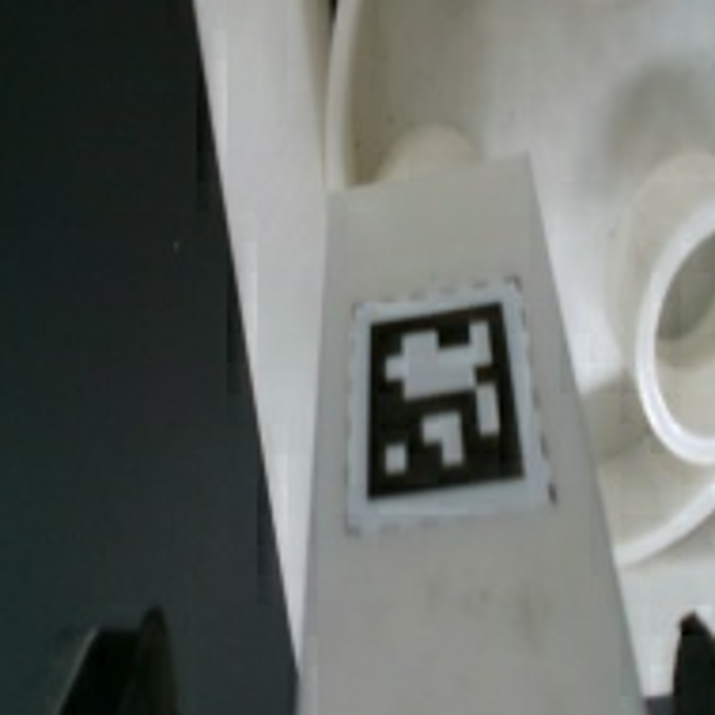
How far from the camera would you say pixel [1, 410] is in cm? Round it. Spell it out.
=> seventeen centimetres
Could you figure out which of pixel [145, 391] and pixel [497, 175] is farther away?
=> pixel [145, 391]
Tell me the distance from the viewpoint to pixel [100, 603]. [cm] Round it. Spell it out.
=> eighteen centimetres
